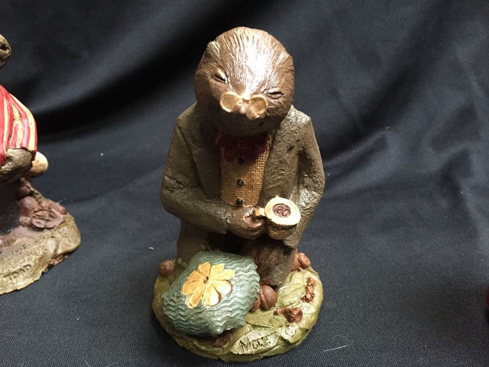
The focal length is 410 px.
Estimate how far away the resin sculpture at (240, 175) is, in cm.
25.5
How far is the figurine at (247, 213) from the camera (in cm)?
25.5
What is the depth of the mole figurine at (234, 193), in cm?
25.5
